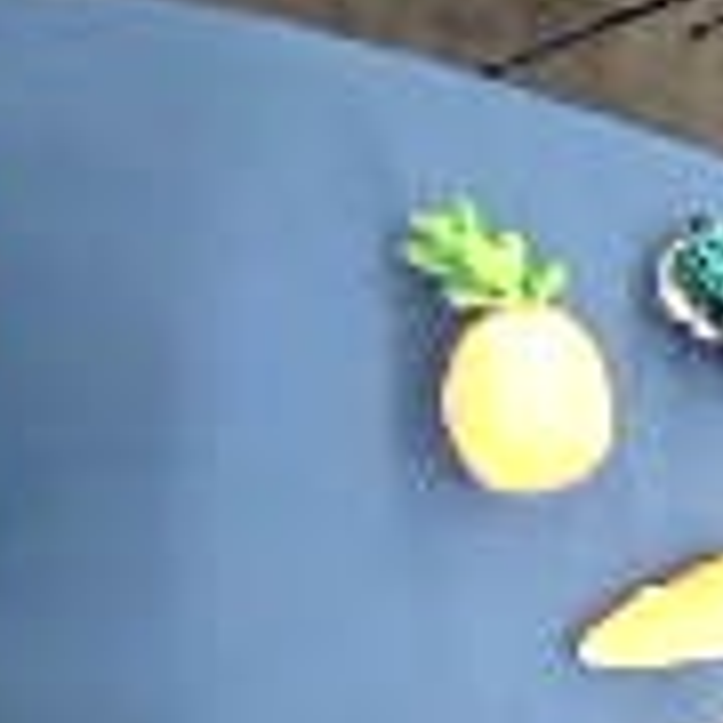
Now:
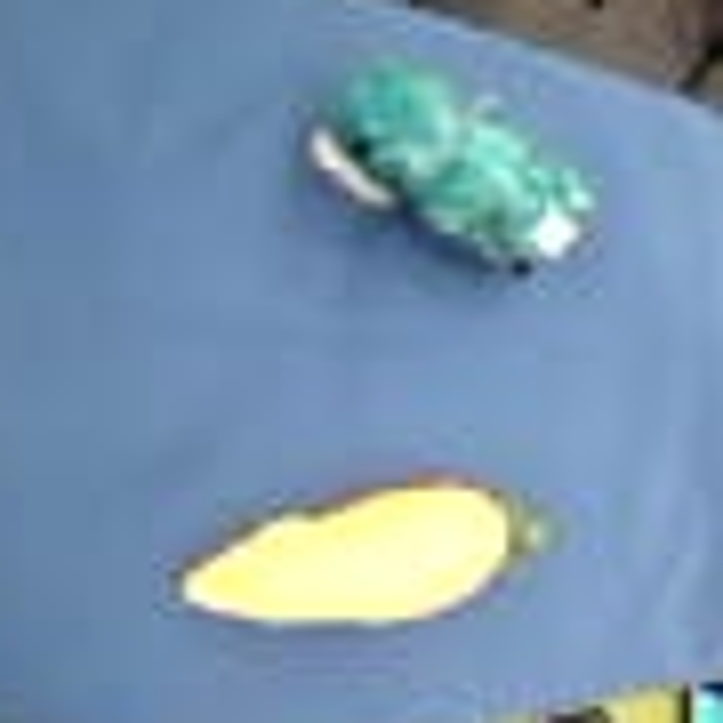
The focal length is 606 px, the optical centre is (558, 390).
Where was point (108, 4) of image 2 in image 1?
[510, 166]
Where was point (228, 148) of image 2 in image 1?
[622, 308]
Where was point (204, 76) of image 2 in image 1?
[597, 243]
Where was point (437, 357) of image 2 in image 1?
out of view
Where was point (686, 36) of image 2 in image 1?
out of view
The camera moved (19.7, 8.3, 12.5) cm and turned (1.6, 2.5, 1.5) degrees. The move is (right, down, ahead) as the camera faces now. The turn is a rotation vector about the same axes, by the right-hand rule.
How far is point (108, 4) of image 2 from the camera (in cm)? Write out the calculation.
In image 1: (510, 166)
Lens distortion: too large to triangulate
Depth ≈ 24.4 cm
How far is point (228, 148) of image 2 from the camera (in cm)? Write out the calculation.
In image 1: (622, 308)
Lens distortion: too large to triangulate
Depth ≈ 28.2 cm
